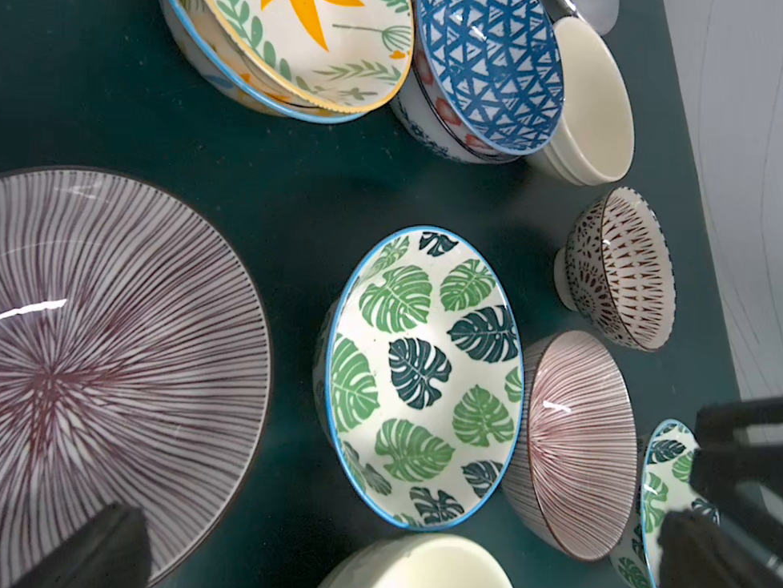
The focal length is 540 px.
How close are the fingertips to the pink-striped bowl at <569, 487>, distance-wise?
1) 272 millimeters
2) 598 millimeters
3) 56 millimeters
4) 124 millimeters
1)

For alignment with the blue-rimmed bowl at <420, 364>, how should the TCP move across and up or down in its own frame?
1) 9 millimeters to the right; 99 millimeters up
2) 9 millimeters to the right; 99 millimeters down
2)

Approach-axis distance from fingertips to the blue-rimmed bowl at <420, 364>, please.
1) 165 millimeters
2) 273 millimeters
1)

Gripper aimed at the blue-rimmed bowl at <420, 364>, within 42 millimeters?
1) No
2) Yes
1)

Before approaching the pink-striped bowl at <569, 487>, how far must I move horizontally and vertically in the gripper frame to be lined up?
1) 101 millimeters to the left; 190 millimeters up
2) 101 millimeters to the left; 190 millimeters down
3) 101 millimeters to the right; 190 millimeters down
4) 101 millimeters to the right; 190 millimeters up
3)

